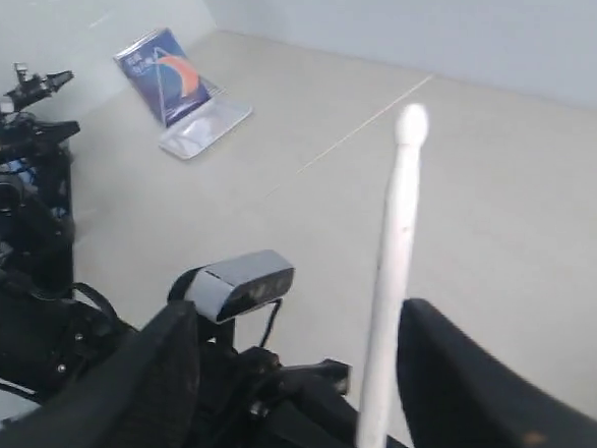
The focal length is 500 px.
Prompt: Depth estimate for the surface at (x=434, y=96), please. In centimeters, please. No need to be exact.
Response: 82 cm.

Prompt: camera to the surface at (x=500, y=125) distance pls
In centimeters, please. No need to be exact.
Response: 69 cm.

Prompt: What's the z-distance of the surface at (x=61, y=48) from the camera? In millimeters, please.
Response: 1579 mm.

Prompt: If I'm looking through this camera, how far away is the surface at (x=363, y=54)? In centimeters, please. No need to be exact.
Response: 100 cm.

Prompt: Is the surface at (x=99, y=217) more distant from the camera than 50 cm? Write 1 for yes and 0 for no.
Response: 1

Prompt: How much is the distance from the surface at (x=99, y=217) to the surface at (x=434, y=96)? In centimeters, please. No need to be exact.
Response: 72 cm.

